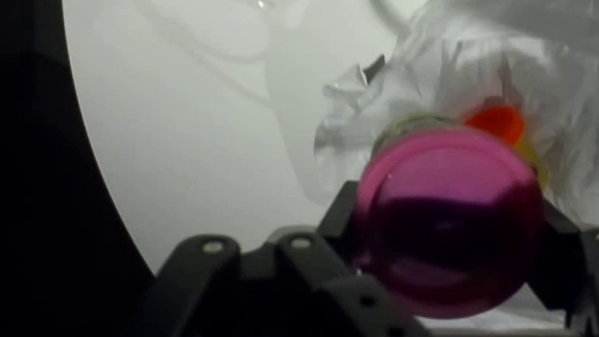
the surface at [194, 128] depth ... 48.3 centimeters
greater camera distance (the surface at [56, 78], the surface at [473, 33]) ... The surface at [56, 78]
the surface at [552, 134] depth value ... 35.7 centimeters
distance camera to the surface at [324, 83] ... 41.3 centimeters
real distance the surface at [309, 103] to the surface at [194, 128] ... 11.6 centimeters
depth at the surface at [227, 156] ... 48.6 centimeters
